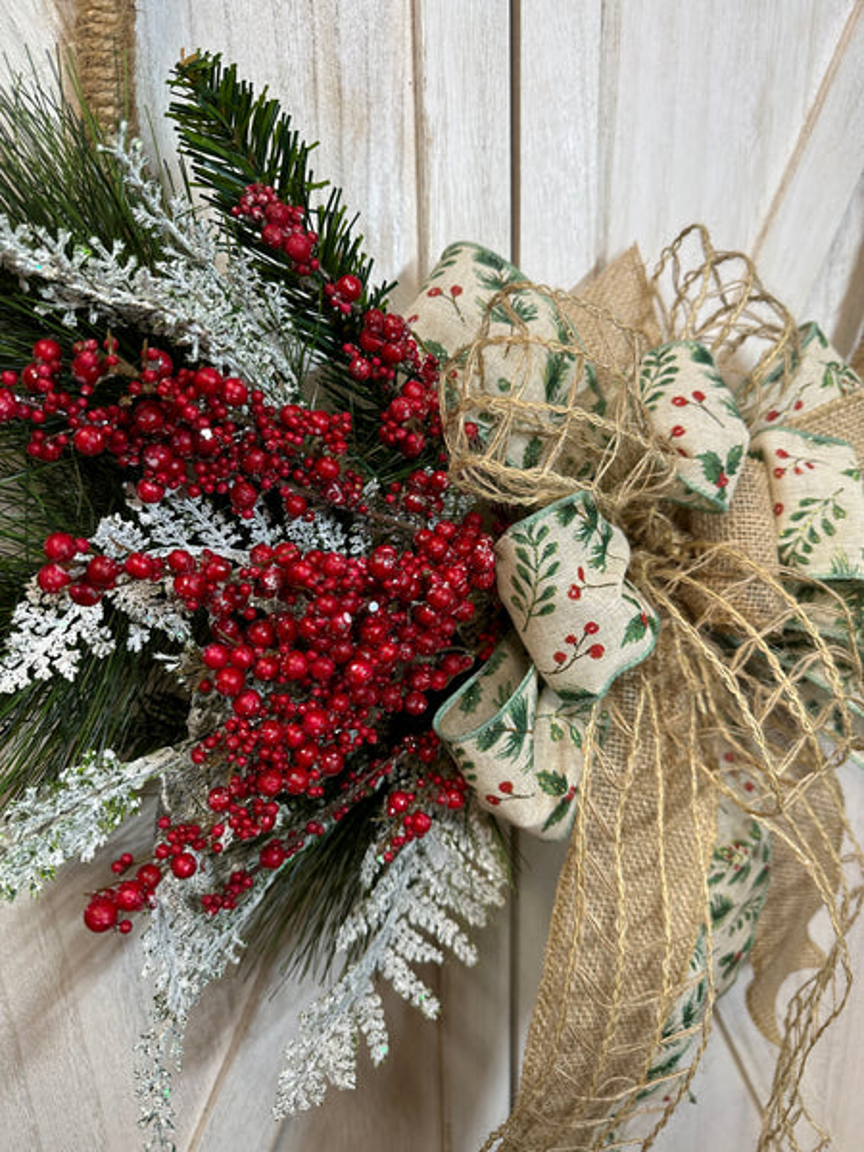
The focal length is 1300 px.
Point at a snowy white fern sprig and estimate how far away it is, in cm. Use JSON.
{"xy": [396, 947], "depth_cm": 64.9}
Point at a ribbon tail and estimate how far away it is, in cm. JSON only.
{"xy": [624, 930], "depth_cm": 64.2}
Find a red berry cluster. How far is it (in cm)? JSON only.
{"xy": [306, 674], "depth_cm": 57.0}
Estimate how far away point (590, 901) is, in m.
0.661
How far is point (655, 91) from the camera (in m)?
0.748
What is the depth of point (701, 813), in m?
0.678
